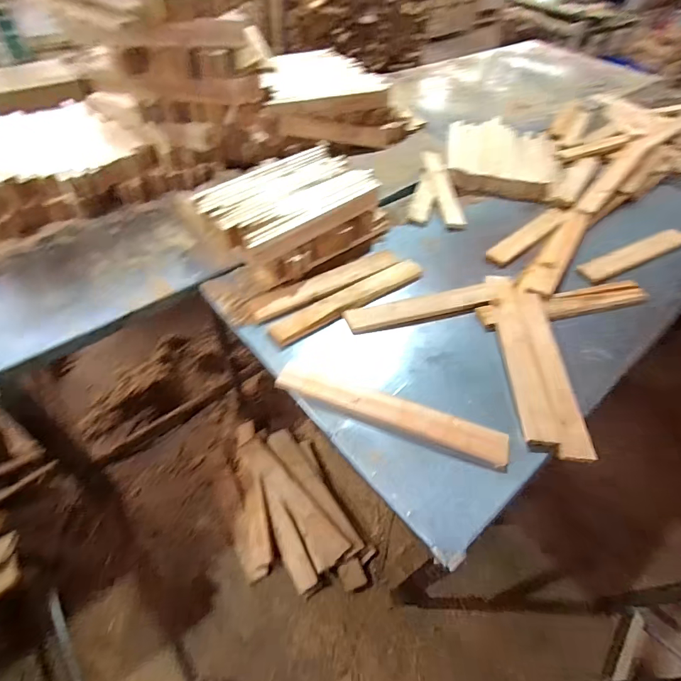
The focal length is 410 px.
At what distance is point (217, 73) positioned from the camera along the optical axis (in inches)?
49.33

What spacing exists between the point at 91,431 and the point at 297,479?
2.596 ft

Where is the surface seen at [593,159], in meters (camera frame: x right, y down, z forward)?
(1.054, -0.756, 1.695)

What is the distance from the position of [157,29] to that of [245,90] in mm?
277

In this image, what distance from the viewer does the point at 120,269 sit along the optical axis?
3.880ft

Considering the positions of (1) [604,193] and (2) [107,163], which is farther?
(1) [604,193]

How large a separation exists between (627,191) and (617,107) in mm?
834

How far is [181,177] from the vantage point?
4.620ft

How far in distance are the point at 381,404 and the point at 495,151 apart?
1187 mm

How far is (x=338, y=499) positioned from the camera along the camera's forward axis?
1427 millimetres

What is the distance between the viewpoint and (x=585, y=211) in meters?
1.373

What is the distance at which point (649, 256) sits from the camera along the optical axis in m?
1.326

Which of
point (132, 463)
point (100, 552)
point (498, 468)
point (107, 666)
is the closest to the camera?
point (498, 468)

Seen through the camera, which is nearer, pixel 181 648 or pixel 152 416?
pixel 181 648

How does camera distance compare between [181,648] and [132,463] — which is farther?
[132,463]

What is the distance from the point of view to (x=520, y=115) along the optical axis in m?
2.019

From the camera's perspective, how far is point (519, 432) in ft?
2.938

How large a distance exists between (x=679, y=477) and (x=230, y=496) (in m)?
1.680

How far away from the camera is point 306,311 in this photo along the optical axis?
1.077 metres

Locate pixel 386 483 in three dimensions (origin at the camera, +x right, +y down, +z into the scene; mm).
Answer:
(93, 289, 822)

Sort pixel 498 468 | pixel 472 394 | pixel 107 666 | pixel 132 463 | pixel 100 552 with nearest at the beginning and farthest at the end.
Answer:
pixel 498 468 → pixel 472 394 → pixel 107 666 → pixel 100 552 → pixel 132 463

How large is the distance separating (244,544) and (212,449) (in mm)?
372

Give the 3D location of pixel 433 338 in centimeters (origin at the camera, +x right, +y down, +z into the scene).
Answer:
(24.2, -0.6, 106.3)
